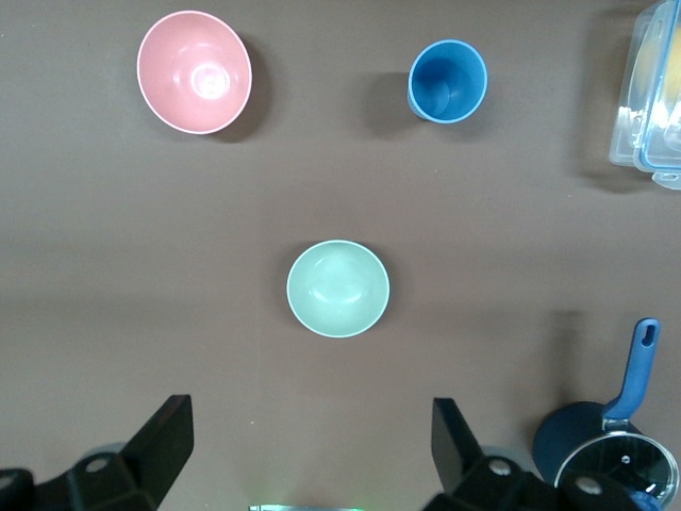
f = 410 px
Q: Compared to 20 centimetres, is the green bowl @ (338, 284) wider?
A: nope
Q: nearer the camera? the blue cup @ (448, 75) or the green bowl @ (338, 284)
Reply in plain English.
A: It looks like the blue cup is nearer.
